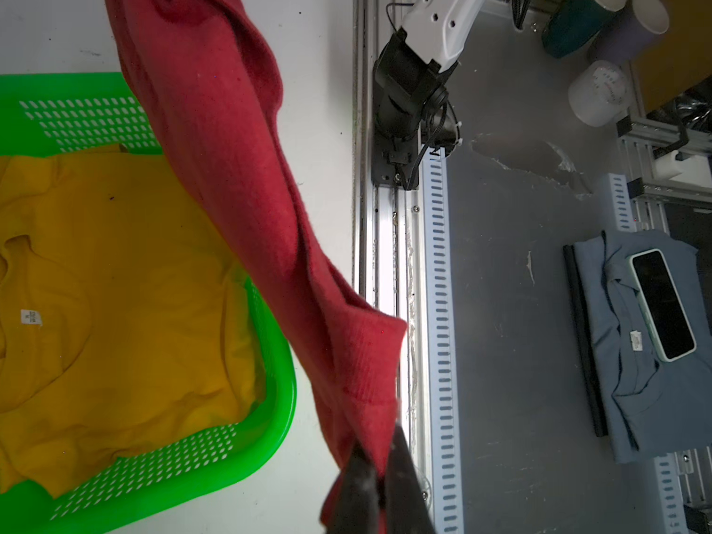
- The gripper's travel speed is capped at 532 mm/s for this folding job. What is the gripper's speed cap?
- The gripper's travel speed is capped at 532 mm/s.
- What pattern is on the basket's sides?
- Rows of small holes
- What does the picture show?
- A gripper holds a red piece of fabric near a green basket with yellow clothing in it, while a phone rests on folded blue-grey clothing to the right.
- Of the spot at pixel 283,230 and the mustard yellow t-shirt seen at 108,284, which has the smaller depth?
- the spot at pixel 283,230
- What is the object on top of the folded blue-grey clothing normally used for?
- It is a phone, normally used for calls, messages and apps.
- depth of the green basket seen at 277,387
- 307 mm
